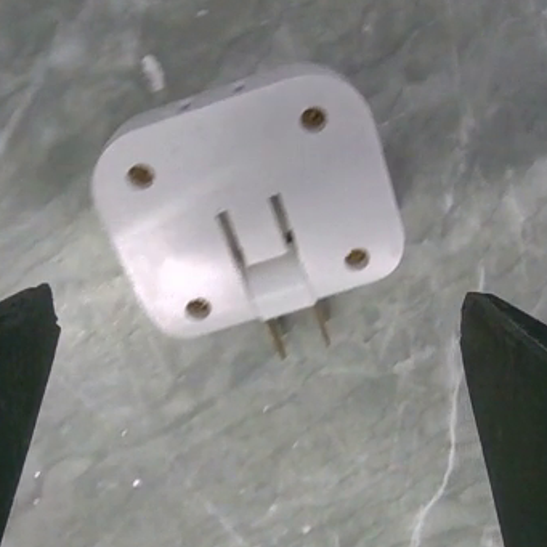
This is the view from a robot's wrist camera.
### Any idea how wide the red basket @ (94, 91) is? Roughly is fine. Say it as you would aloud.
not in the image

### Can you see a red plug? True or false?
false

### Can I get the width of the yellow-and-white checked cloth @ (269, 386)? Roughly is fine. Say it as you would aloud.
yellow-and-white checked cloth not found

